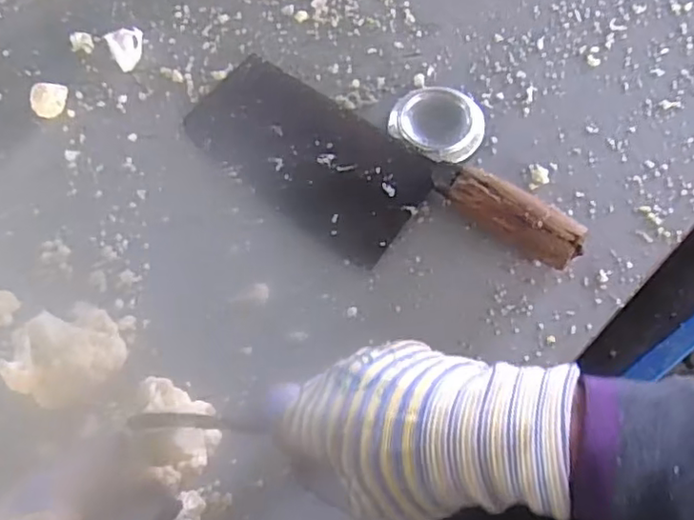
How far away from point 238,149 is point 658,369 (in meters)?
0.30

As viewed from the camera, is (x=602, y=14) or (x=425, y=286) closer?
(x=425, y=286)

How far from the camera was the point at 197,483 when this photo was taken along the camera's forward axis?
33.8cm

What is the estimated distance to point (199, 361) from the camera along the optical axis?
36.9 cm

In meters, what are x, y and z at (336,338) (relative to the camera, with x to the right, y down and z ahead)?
(-0.006, 0.046, 0.369)

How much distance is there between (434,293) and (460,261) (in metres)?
0.03

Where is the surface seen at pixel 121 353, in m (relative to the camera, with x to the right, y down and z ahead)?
(-0.124, 0.052, 0.352)

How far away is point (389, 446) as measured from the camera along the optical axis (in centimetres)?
24.9

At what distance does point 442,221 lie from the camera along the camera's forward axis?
0.39 m

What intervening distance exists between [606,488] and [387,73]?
318 millimetres

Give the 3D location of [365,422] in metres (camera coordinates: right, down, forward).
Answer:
(0.008, 0.066, 0.255)

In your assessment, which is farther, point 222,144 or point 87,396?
point 222,144

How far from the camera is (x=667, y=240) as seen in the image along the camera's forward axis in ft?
1.25

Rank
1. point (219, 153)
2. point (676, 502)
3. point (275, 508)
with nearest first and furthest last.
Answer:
point (676, 502)
point (275, 508)
point (219, 153)

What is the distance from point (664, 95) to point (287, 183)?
0.27 meters

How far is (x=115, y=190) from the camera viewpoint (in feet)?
1.38

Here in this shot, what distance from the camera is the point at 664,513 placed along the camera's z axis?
21.8 centimetres

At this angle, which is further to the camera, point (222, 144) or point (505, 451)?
point (222, 144)

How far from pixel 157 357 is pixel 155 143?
15.3 cm

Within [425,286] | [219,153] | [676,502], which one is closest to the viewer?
[676,502]

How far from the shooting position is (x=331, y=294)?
0.38 metres

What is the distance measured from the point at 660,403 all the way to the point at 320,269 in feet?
0.68

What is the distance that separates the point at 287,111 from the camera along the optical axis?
43.0 cm
